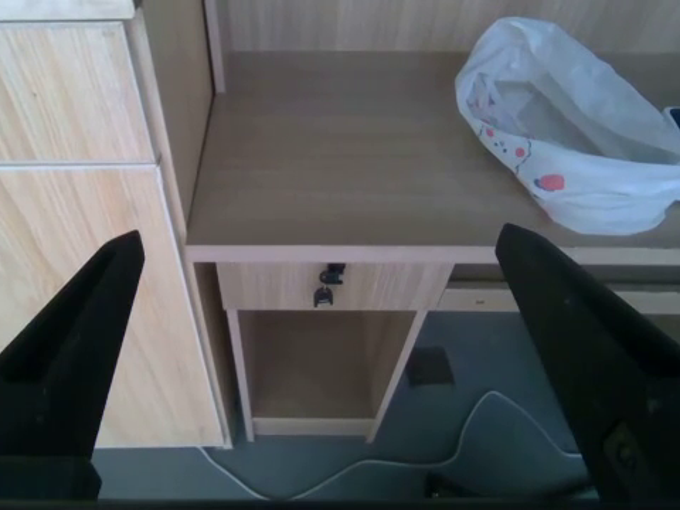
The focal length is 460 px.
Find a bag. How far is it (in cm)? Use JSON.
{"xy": [573, 128], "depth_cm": 64.0}
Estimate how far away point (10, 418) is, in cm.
7.6
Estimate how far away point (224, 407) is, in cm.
87.9
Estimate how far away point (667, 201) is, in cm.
52.2
